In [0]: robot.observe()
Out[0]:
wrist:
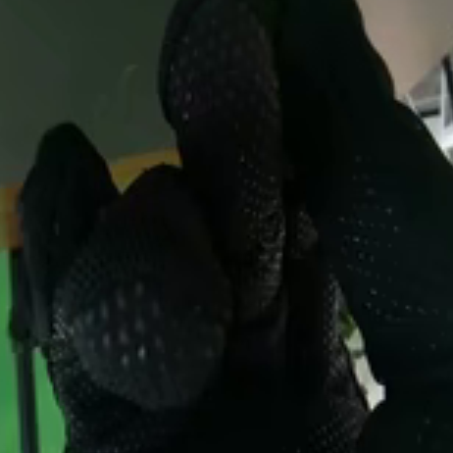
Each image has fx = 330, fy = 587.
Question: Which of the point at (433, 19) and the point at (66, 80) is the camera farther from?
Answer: My answer is the point at (433, 19).

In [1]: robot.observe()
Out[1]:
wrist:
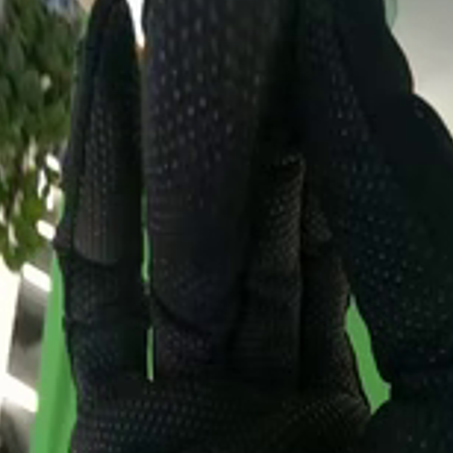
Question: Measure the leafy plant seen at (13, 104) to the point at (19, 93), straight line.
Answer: I'd say 7.3 cm.

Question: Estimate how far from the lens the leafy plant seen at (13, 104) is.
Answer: 252.5 cm, roughly.

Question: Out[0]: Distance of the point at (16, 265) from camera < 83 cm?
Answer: yep

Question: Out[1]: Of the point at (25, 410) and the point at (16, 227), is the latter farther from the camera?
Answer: nope

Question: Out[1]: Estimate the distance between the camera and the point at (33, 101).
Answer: I'd estimate 254.6 cm.

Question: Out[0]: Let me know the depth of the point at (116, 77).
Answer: Around 23.8 cm.

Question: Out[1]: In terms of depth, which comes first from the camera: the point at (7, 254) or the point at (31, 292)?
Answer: The point at (7, 254), it seems.

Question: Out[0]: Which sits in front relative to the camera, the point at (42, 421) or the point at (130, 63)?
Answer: The point at (130, 63), by the look of it.

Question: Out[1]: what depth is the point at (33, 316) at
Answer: Somewhere near 366.4 cm.

